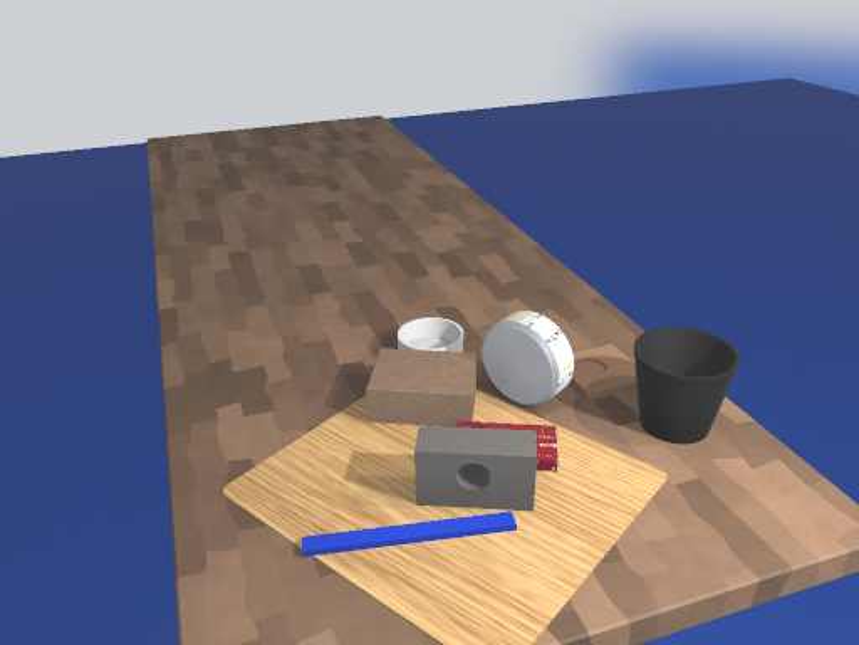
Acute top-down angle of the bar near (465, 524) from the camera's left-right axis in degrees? 9°
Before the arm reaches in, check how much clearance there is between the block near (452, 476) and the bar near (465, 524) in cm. 0.7 centimetres
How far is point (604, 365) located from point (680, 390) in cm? 14.2 centimetres
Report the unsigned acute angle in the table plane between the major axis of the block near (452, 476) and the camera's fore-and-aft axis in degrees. 84°
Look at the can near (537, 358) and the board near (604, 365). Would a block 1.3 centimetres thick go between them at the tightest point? Yep
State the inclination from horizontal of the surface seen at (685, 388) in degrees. 80°
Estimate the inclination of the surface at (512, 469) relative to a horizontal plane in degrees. 90°
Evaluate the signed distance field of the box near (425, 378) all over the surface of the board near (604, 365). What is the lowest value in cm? 8.7 centimetres
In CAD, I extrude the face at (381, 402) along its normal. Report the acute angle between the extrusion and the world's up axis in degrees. 90°
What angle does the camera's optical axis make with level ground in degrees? 29°
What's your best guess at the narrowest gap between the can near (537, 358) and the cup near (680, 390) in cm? 5.4 centimetres
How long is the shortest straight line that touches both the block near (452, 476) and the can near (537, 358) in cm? 9.1 centimetres
